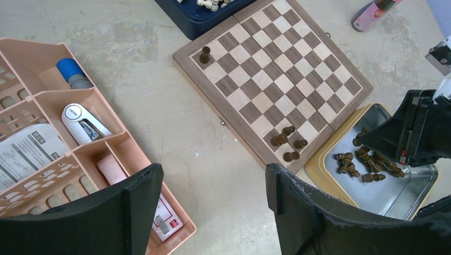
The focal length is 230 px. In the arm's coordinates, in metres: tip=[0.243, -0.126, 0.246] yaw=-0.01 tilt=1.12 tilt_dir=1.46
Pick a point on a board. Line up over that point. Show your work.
Board: at (277, 81)
Going straight down, the gripper lands at: (192, 183)
Error right in the picture ≈ 0.143 m
Error up in the picture ≈ 0.182 m
Picture right, in the arm's axes = (cos(yaw), sin(yaw)) = (cos(-0.01), sin(-0.01)) = (1.000, -0.010)
Picture up, in the arm's axes = (-sin(yaw), cos(yaw)) = (0.010, 1.000)
Move = error right × picture right + error up × picture up = 0.143 × (1.000, -0.010) + 0.182 × (0.010, 1.000) = (0.145, 0.181) m
Target = tip + move = (0.243, -0.126) + (0.145, 0.181) = (0.388, 0.055) m
Length of the move = √(0.145² + 0.181²) = 0.232 m
Lined up already (within 0.02 m)? 0.232 ≥ 0.02, so no
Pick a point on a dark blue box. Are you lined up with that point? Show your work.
Dark blue box: at (193, 18)
Going straight down, the gripper lands at: (192, 183)
Error right in the picture ≈ -0.016 m
Error up in the picture ≈ 0.261 m
Picture right, in the arm's axes = (cos(yaw), sin(yaw)) = (cos(-0.01), sin(-0.01)) = (1.000, -0.010)
Picture up, in the arm's axes = (-sin(yaw), cos(yaw)) = (0.010, 1.000)
Move = error right × picture right + error up × picture up = -0.016 × (1.000, -0.010) + 0.261 × (0.010, 1.000) = (-0.013, 0.261) m
Target = tip + move = (0.243, -0.126) + (-0.013, 0.261) = (0.230, 0.135) m
Length of the move = √((-0.013)² + 0.261²) = 0.261 m
Lined up (within 0.02 m)? 0.261 ≥ 0.02, so no
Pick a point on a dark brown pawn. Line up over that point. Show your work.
Dark brown pawn: at (204, 58)
Going straight down, the gripper lands at: (192, 183)
Error right in the picture ≈ 0.007 m
Error up in the picture ≈ 0.201 m
Picture right, in the arm's axes = (cos(yaw), sin(yaw)) = (cos(-0.01), sin(-0.01)) = (1.000, -0.010)
Picture up, in the arm's axes = (-sin(yaw), cos(yaw)) = (0.010, 1.000)
Move = error right × picture right + error up × picture up = 0.007 × (1.000, -0.010) + 0.201 × (0.010, 1.000) = (0.009, 0.201) m
Target = tip + move = (0.243, -0.126) + (0.009, 0.201) = (0.252, 0.075) m
Length of the move = √(0.009² + 0.201²) = 0.201 m
Lined up already (within 0.02 m)? 0.201 ≥ 0.02, so no
